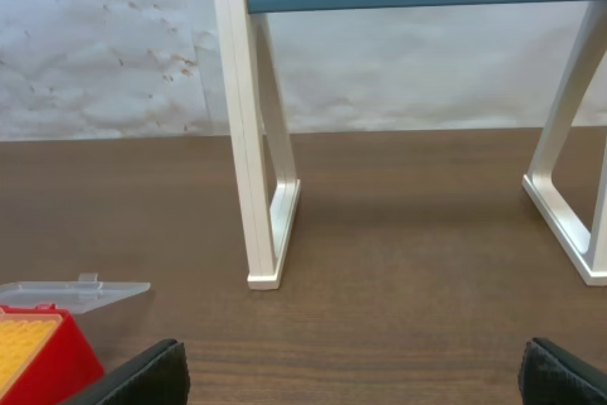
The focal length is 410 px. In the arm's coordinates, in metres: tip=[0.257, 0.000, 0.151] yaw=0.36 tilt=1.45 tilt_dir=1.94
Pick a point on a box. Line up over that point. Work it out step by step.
Box: pixel (9, 365)
Going straight down, the gripper lands: below the picture
Gap right in the picture ≈ -0.203 m
Gap up in the picture ≈ 0.075 m
Picture right, in the arm's axes = (cos(yaw), sin(yaw)) = (cos(0.36), sin(0.36)) = (0.936, 0.352)
Picture up, in the arm's axes = (-sin(yaw), cos(yaw)) = (-0.352, 0.936)
Move = gap right × picture right + gap up × picture up = -0.203 × (0.936, 0.352) + 0.075 × (-0.352, 0.936) = (-0.216, -0.001) m
Goal = tip + move = (0.257, 0.000) + (-0.216, -0.001) = (0.041, -0.001) m
Distance to move = √((-0.216)² + (-0.001)²) = 0.216 m
Already lined up (within 0.02 m)? 0.216 ≥ 0.02, so no
